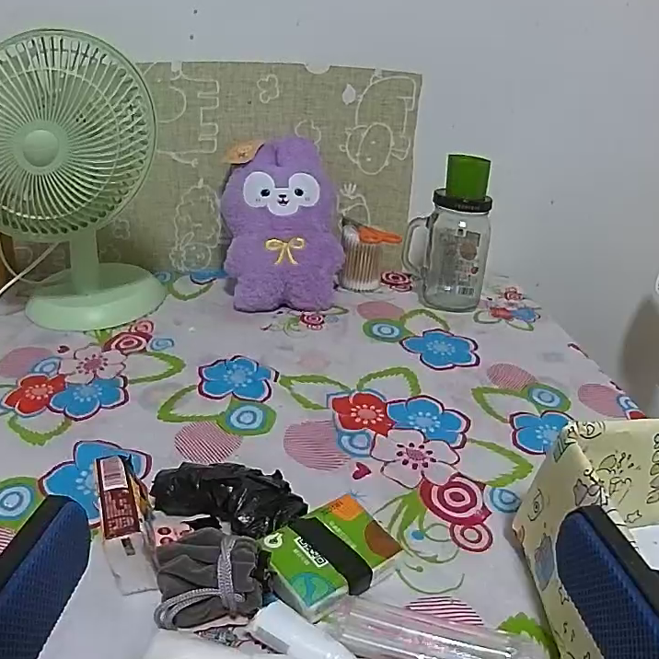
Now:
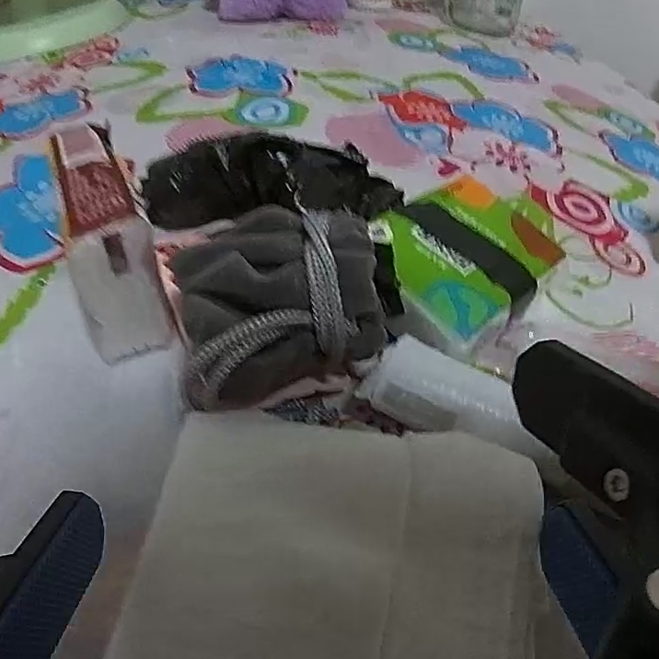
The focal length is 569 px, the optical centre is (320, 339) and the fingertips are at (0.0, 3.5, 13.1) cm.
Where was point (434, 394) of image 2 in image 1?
[280, 634]
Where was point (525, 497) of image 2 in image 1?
out of view
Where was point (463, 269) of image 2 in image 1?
[319, 564]
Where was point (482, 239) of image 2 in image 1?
[341, 543]
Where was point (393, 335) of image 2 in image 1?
[268, 600]
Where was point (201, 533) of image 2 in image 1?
out of view
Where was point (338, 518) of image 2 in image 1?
out of view
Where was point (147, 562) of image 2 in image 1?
out of view
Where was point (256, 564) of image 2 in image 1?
out of view
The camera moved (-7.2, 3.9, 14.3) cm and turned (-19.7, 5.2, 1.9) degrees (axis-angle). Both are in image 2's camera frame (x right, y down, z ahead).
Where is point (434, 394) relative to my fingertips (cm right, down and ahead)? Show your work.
Match in image 1: (280, 634)
Lens distortion: noticeable, but triangulation still works here
Corrected for the turn = (280, 634) rotated by (19.7, -5.2, -1.9) degrees = (240, 419)
Parallax in x = 240 - 434 = -194 px
Pixels from centre = 240 - 320 = -80 px
Depth = (focal length * move right - pixels from centre * move ahead) / parallax = (569 * (-7.2) - (-80) * 14.3) / (-194) = (-4096.8 - (-1144)) / (-194) = -2952.8 / (-194) = 15.2 cm
Right of the camera = (x - centre x) * depth / focal length = (434 - 320) * 15.2 / 569 = 3.0 cm
Down from the camera = (y - centre y) * depth / focal length = (394 - 339) * 15.2 / 569 = 1.5 cm
From the fingertips = (right, down, depth) - fingertips = (3.0, 1.5, 15.2) - (0.0, 3.5, 13.1) = (3.0, -2.0, 2.1) cm
Between the fingers? no
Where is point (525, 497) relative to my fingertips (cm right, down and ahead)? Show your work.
Match in image 1: out of view, so can't triangulate
Depth by eye ~ 11.9 cm
Right of the camera ~ 4.6 cm
Down from the camera ~ 3.6 cm
From the fingertips = (right, down, depth) - fingertips = (4.6, 3.6, 11.9) - (0.0, 3.5, 13.1) = (4.6, 0.1, -1.2) cm
Between the fingers? maybe
